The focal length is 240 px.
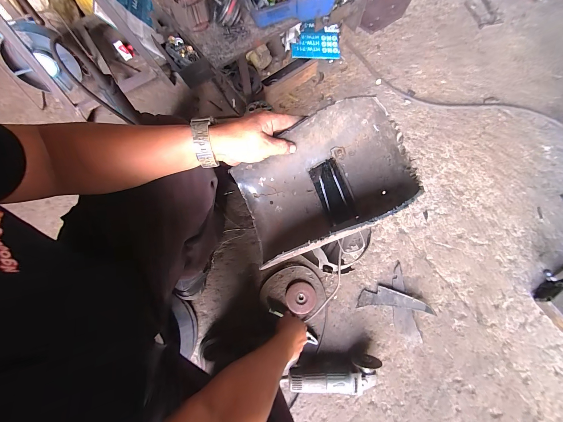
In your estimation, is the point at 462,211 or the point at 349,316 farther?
the point at 462,211

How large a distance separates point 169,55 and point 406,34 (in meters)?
1.037

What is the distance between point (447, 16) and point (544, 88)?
1.731 feet

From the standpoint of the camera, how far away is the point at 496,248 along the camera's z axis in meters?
0.810

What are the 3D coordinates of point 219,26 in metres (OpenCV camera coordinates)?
(-0.170, -0.510, 0.660)

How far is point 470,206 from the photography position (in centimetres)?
85.3

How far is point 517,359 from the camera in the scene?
719 mm

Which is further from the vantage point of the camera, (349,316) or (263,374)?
(349,316)

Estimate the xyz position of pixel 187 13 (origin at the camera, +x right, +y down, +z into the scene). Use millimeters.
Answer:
(-241, -506, 613)

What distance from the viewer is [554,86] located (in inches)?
39.88

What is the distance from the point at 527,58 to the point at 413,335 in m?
1.304

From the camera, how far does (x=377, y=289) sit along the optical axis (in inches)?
30.31

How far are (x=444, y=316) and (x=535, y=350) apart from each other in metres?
0.277

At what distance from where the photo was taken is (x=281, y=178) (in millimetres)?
436

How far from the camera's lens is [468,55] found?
41.80 inches

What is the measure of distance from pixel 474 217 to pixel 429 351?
1.575ft

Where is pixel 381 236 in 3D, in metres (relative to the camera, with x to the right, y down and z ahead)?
(0.344, 0.089, 0.822)

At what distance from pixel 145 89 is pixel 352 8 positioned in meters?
0.805

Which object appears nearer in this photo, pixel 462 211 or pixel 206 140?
pixel 206 140

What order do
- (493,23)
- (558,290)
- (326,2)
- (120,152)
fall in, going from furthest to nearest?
1. (493,23)
2. (558,290)
3. (326,2)
4. (120,152)

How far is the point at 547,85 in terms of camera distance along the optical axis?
3.331ft

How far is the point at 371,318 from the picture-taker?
751mm

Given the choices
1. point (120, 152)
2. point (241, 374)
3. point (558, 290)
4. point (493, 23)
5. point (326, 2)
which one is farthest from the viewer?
point (493, 23)
